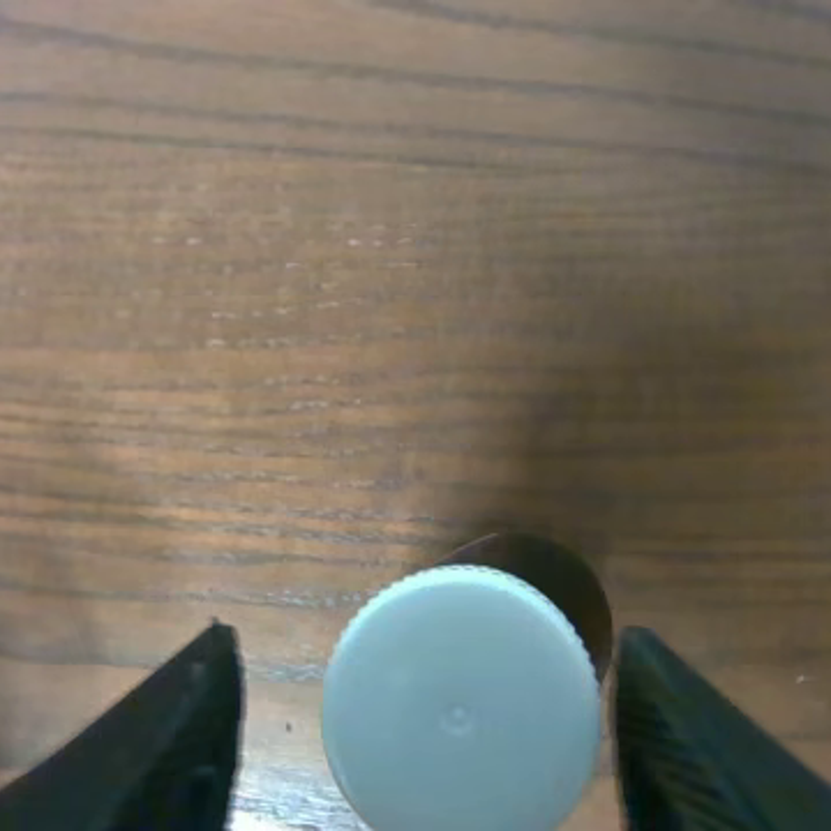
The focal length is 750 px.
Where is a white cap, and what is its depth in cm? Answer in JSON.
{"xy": [462, 714], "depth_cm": 7.5}
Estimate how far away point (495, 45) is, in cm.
22.2
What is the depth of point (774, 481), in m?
0.19
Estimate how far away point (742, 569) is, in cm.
18.2
